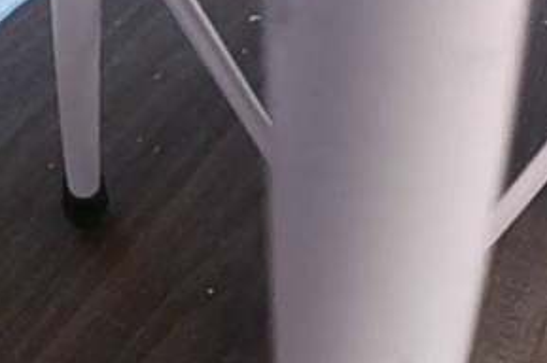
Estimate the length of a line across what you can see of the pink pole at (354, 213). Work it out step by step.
True size ≈ 1.5 cm
Endpoints: (269, 209), (488, 220)
Size in pixels = sqrt((488 - 269)^2 + (220 - 209)^2) = 219 px
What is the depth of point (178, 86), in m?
0.313
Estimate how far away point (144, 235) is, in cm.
25.6
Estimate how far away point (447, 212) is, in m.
0.040
